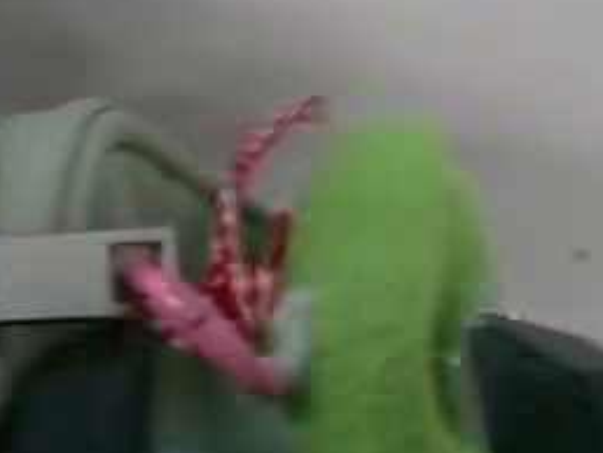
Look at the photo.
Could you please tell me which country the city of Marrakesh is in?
Morocco
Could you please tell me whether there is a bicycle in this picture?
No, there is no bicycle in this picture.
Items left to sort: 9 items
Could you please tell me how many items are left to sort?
There are 9 items left to sort.
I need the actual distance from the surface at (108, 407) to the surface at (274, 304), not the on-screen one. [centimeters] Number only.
3.4
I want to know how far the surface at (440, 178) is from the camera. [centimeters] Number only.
10.1
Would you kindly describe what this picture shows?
A blurry close-up shows a fuzzy bright green object beside a red and white patterned cord, a pink strap and a pale grey-green item, with dark shapes at the lower edges and a plain greyish surface behind.
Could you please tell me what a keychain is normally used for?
A keychain is normally used to hold keys together or to decorate a bag.
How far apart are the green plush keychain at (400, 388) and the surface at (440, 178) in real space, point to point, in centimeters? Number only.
2.4
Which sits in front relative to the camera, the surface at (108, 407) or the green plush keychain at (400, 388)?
surface at (108, 407)
